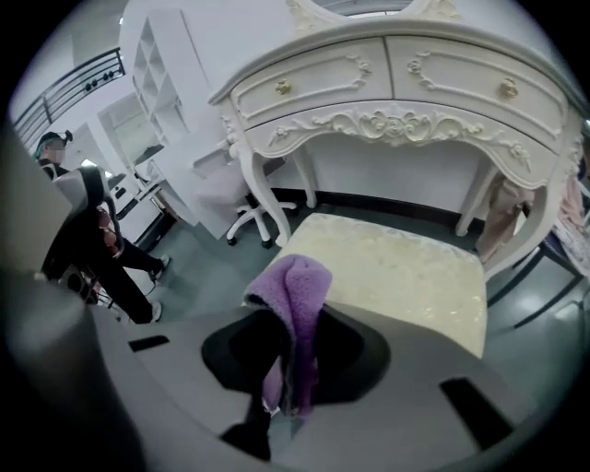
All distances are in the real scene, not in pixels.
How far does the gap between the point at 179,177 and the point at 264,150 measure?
749 millimetres

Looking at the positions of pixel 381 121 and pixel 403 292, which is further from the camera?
pixel 381 121

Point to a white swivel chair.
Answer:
(245, 207)

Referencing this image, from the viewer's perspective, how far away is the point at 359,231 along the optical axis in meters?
0.22

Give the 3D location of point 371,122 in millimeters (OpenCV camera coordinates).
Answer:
(137, -210, 205)

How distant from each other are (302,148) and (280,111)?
1.599 ft

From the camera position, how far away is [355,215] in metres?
0.83

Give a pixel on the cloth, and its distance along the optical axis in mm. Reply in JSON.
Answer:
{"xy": [300, 282], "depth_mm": 98}

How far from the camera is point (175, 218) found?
1542 mm

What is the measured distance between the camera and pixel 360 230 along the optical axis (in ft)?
0.71

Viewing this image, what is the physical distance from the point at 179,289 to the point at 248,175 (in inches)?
43.54

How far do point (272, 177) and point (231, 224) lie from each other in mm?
513

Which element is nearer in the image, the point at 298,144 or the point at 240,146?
the point at 298,144

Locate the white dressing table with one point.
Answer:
[406, 82]

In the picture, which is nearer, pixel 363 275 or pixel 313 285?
pixel 313 285

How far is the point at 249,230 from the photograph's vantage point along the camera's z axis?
1.01 metres

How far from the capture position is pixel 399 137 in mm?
197

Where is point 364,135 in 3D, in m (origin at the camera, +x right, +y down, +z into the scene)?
(0.131, -0.196, 0.230)

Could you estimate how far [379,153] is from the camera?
561 millimetres

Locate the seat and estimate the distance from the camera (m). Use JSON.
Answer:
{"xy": [396, 267], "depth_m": 0.159}

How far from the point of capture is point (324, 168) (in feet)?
2.55
